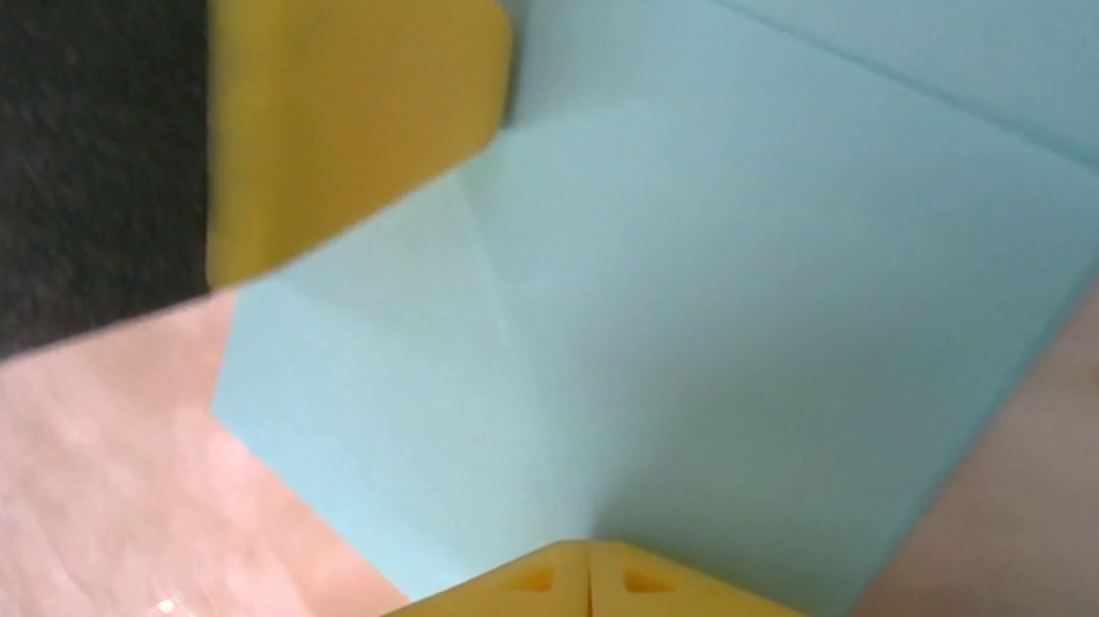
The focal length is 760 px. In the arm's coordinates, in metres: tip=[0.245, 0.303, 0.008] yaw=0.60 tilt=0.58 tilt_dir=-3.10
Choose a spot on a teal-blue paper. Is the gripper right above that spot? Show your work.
Teal-blue paper: pixel (747, 273)
Where the gripper would land: (605, 570)
Offset right in the image ≈ 0.018 m
Offset up in the image ≈ 0.039 m
Image right, in the arm's axes = (cos(yaw), sin(yaw)) = (cos(0.60), sin(0.60)) = (0.825, 0.565)
Image up, in the arm's axes = (-sin(yaw), cos(yaw)) = (-0.565, 0.825)
Move = offset right × image right + offset up × image up = 0.018 × (0.825, 0.565) + 0.039 × (-0.565, 0.825) = (-0.007, 0.042) m
Goal = tip + move = (0.245, 0.303) + (-0.007, 0.042) = (0.238, 0.345) m
Distance to move = √((-0.007)² + 0.042²) = 0.043 m
Lined up (within 0.02 m)? 0.043 ≥ 0.02, so no
